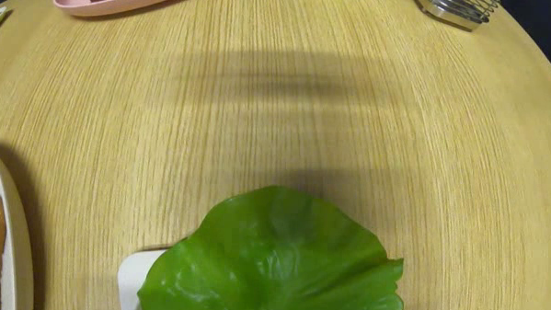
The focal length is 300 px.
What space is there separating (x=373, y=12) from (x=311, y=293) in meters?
0.288

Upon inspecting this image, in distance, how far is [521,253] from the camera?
0.519ft

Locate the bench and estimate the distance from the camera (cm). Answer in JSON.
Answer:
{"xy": [254, 105], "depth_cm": 19.3}

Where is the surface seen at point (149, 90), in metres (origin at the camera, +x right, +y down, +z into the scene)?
(-0.086, -0.056, 0.197)

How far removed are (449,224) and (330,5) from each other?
0.797 ft

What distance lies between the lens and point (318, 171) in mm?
174

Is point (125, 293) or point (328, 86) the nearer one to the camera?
point (125, 293)

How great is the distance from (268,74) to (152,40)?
10.8cm

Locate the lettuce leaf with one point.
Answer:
(273, 270)

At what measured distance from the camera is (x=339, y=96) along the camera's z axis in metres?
0.200

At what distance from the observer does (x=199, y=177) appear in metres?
0.170

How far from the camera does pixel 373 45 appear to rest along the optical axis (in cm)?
23.0

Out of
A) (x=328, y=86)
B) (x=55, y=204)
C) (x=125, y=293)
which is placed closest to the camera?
(x=125, y=293)

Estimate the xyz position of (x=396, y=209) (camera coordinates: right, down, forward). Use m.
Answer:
(0.072, 0.034, 0.166)

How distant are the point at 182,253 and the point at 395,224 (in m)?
0.119

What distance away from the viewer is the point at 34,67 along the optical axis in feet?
0.693

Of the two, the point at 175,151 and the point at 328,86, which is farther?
the point at 328,86

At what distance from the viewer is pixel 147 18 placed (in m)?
0.238

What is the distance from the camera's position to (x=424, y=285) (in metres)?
0.146
